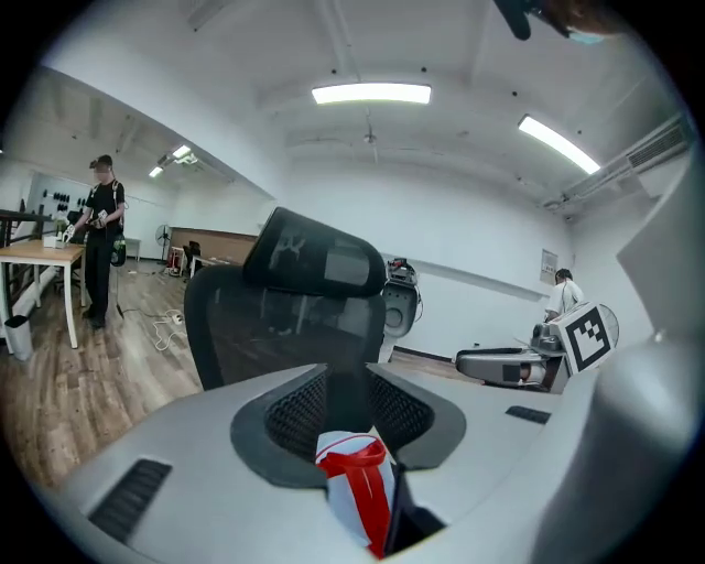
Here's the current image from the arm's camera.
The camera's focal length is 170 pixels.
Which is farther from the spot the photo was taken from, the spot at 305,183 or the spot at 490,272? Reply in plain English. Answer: Between the spot at 305,183 and the spot at 490,272, the greater distance from the camera belongs to the spot at 305,183.
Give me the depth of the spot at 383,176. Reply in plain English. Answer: The distance from the camera to the spot at 383,176 is 2.52 metres.
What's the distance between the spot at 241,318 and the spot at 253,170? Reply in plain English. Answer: The spot at 241,318 and the spot at 253,170 are 2.91 metres apart.
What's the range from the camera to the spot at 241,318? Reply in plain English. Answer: In this image, the depth of the spot at 241,318 is roughly 0.27 metres.
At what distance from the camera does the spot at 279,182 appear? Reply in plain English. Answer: The range from the camera to the spot at 279,182 is 2.71 metres.
